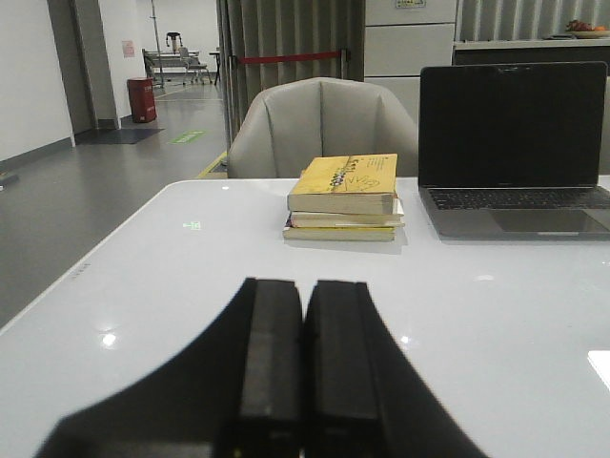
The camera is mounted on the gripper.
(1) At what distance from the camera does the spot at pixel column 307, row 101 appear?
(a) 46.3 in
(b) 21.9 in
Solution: a
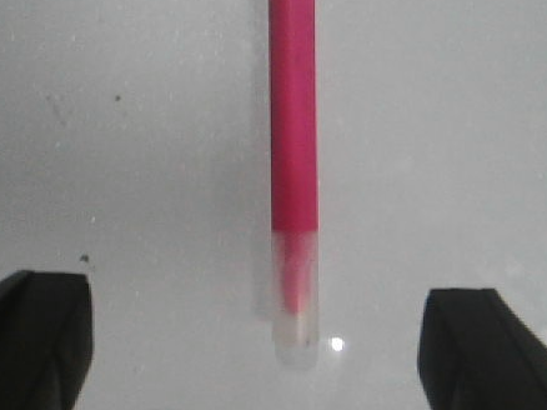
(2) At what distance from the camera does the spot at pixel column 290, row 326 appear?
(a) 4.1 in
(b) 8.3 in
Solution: b
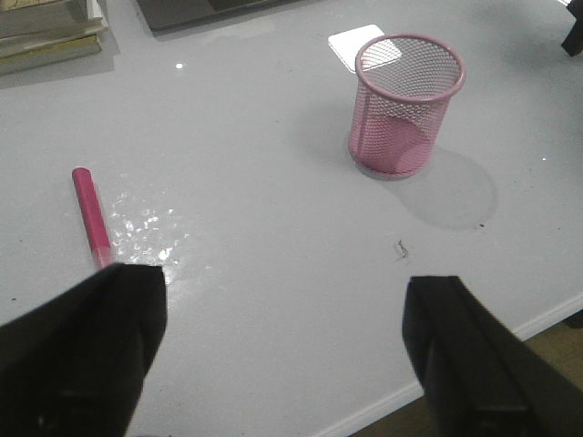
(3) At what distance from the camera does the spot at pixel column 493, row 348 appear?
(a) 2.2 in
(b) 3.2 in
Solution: b
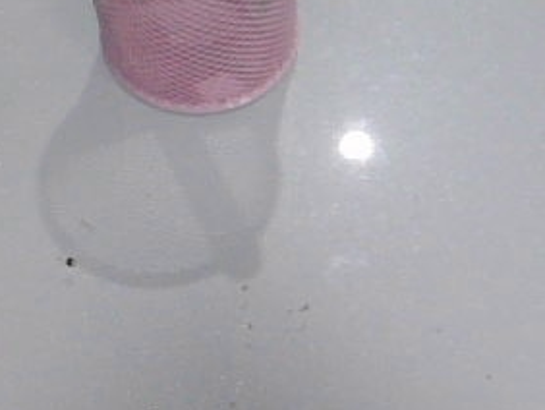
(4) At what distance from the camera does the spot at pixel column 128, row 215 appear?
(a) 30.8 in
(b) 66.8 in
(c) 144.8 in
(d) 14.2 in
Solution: d
